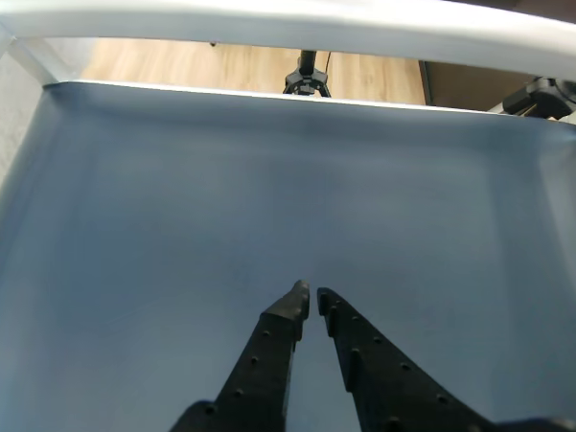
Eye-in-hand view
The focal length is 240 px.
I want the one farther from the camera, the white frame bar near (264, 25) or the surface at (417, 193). surface at (417, 193)
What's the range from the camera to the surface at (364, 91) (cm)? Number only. 120.3
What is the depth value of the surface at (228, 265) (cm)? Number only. 20.4
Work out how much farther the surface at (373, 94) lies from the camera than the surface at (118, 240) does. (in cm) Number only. 99.6
